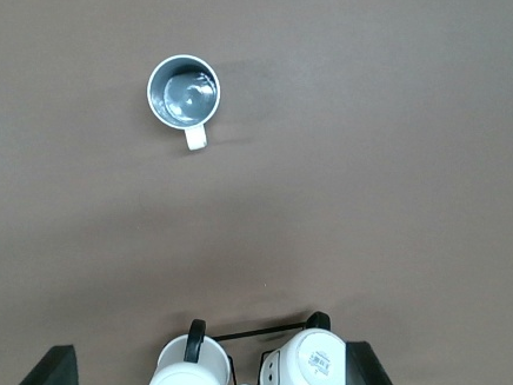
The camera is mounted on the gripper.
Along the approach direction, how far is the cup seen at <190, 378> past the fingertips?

32.7 centimeters

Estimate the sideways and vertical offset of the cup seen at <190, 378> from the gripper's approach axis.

left by 4.4 centimeters and down by 19.6 centimeters

